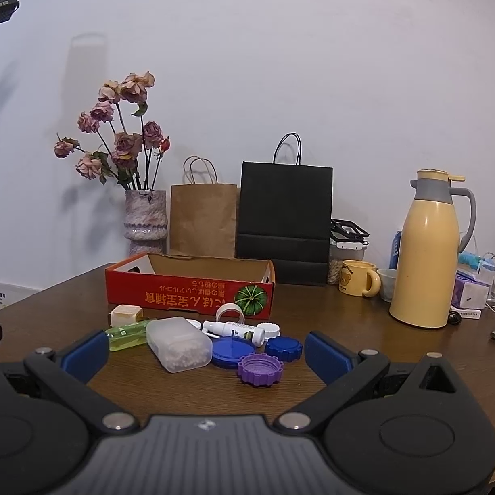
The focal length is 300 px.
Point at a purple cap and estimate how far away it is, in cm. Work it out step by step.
Location: (260, 369)
Endpoints: (237, 370), (283, 370)
Apparent size = 283 - 237 = 46 px
Physical size ≈ 5.4 cm
Distance from the camera = focal length × physical size / apparent size = 300 × 5.4 / 46 = 35.2 cm
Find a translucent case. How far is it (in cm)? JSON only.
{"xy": [179, 344], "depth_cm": 35.2}
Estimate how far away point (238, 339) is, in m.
0.419
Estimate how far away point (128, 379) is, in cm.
32.9
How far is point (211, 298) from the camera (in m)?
0.544
